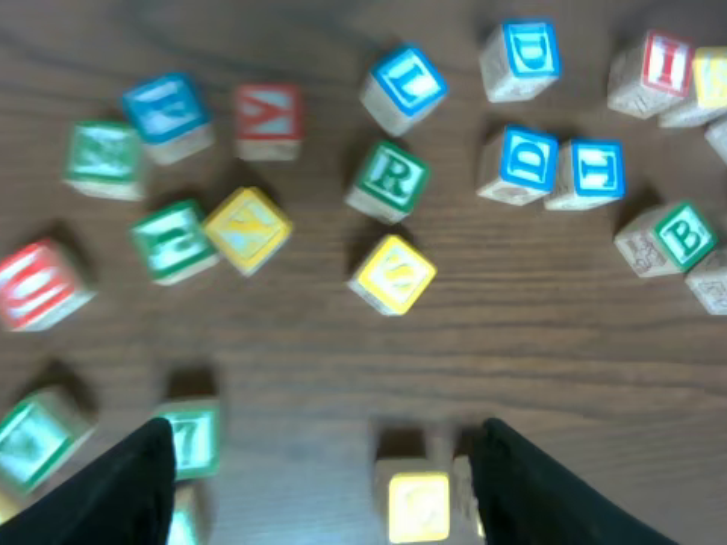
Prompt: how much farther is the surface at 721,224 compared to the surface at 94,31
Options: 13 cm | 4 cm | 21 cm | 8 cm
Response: 8 cm

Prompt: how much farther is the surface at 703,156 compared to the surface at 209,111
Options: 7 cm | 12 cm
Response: 7 cm

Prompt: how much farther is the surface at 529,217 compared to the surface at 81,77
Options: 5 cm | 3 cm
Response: 5 cm

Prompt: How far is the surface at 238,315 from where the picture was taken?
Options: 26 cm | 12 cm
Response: 26 cm

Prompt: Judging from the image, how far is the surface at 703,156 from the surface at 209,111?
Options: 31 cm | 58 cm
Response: 31 cm

